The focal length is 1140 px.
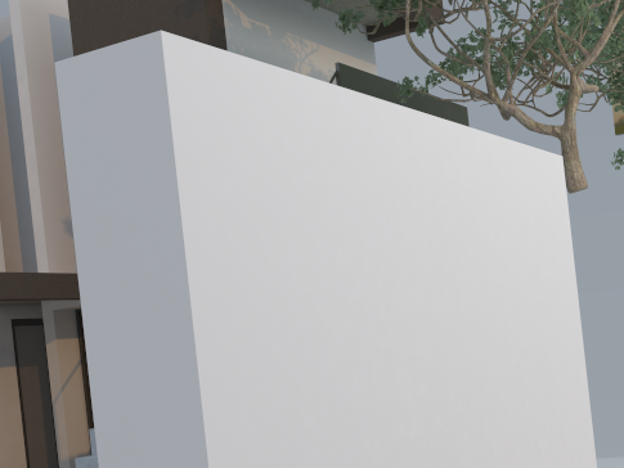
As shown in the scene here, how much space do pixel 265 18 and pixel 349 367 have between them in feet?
27.3

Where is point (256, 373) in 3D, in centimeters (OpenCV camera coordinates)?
(-20, 51, 411)

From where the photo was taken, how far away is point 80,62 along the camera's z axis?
13.5ft

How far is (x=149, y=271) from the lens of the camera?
3.93 metres

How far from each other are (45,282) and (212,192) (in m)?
7.57

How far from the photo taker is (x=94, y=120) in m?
4.08

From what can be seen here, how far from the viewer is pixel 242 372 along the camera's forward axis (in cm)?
403

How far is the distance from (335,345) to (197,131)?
1116 millimetres

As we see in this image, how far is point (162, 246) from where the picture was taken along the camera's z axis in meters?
3.91

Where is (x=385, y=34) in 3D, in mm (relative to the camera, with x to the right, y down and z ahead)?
(915, -2463, 14419)

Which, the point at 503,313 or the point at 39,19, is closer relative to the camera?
the point at 503,313

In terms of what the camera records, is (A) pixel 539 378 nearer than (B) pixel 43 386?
Yes

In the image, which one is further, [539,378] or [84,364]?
[84,364]

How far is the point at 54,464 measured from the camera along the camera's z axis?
13.7m

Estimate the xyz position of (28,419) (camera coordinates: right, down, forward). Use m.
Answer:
(-3.37, 2.21, 13.45)

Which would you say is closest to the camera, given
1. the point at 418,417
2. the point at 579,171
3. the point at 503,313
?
the point at 418,417

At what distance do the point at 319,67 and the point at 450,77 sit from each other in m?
4.04

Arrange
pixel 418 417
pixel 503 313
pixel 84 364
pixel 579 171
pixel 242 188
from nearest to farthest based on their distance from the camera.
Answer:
pixel 242 188
pixel 418 417
pixel 503 313
pixel 579 171
pixel 84 364

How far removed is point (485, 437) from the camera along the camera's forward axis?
19.1 feet

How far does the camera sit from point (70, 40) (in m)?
13.9

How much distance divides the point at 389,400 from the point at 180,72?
5.85 feet

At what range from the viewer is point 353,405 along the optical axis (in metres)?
4.68

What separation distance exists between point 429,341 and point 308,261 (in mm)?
1101
